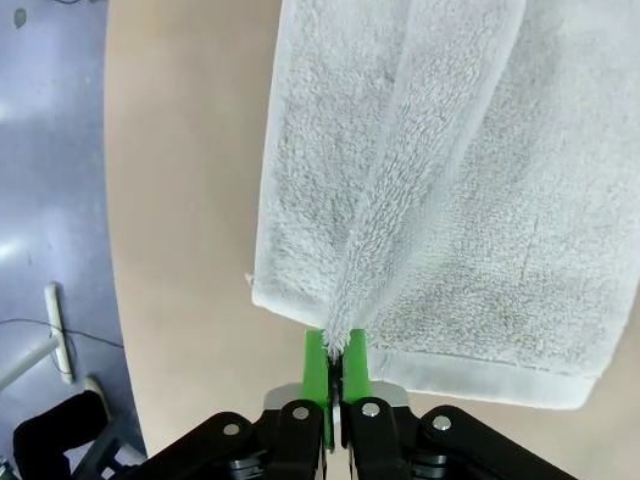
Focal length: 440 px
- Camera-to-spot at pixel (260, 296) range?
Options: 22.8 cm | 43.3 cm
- 22.8 cm
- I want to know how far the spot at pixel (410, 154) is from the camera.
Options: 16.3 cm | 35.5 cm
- 16.3 cm
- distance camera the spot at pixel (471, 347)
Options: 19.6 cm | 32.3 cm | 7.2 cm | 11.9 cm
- 19.6 cm
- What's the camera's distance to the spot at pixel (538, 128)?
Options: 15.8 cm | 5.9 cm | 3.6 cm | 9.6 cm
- 15.8 cm
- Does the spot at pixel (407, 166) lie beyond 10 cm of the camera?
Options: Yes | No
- Yes
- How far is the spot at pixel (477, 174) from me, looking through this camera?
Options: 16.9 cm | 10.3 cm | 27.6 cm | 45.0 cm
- 16.9 cm
